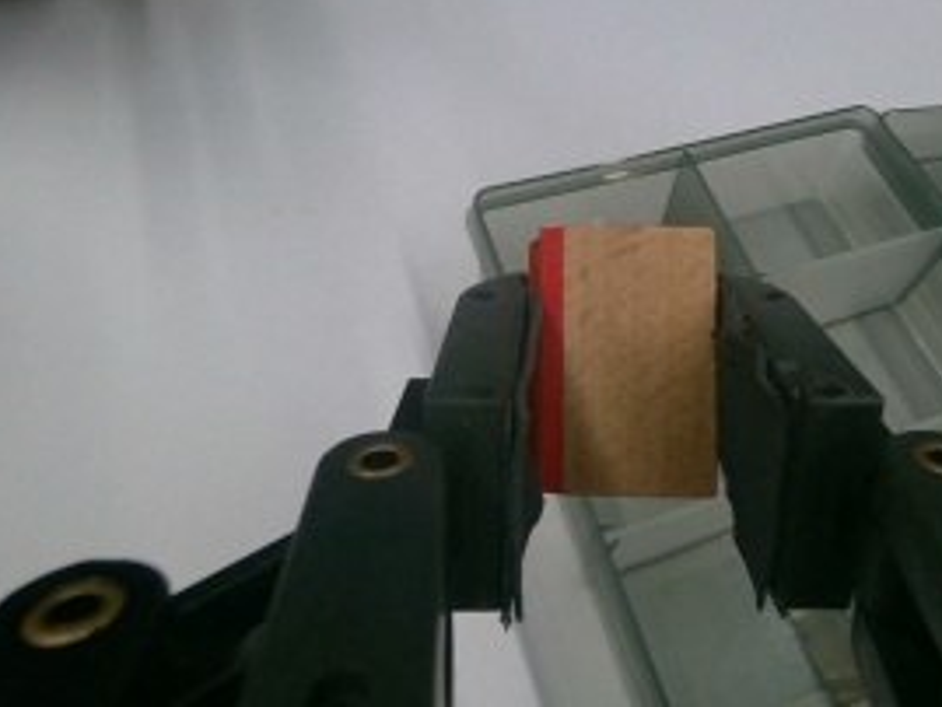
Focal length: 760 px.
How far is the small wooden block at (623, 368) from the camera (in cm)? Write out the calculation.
Real span: about 3.2 cm
Opposite edges: (623, 229), (623, 495)
Span in the image = 495 - 229 = 266 px
Depth = focal length * real span / span in the image = 760 * 3.2 / 266 = 9.1 cm
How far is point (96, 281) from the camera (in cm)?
23.1
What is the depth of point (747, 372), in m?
0.08
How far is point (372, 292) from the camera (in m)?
0.24
